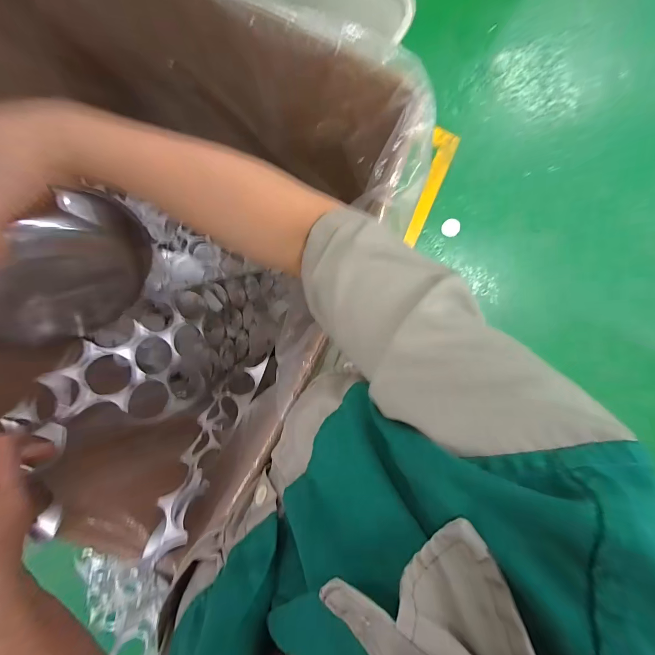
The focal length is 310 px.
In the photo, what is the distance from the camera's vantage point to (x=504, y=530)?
4.35 inches

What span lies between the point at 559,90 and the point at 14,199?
1448 mm

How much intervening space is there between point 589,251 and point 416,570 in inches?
59.70

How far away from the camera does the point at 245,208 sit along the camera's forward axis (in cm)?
25.7

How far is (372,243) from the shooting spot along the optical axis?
214mm

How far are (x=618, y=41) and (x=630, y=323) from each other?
1.02 meters

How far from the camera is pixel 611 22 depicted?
3.577ft

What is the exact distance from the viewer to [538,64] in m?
1.00

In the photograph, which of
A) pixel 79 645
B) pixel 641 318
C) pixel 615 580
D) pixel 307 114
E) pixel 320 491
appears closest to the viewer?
pixel 615 580

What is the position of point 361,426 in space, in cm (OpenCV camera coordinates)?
(2.0, 5.8, 18.0)

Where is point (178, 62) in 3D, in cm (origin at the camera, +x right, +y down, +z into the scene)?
(-18.7, -33.2, 38.3)

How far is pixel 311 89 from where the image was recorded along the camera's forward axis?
35.0cm

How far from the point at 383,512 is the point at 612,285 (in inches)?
60.27

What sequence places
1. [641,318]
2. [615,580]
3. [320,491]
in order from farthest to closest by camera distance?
[641,318]
[320,491]
[615,580]

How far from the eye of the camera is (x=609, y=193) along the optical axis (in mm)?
1136

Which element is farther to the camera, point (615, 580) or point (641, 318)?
point (641, 318)

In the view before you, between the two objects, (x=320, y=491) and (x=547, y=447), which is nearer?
(x=547, y=447)

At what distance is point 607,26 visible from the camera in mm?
1097

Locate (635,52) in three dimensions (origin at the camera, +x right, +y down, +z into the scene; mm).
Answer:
(1087, -969, 1079)

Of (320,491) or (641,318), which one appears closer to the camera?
(320,491)

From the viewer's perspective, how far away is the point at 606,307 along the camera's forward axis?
1.22 metres

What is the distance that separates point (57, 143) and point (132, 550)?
353 millimetres
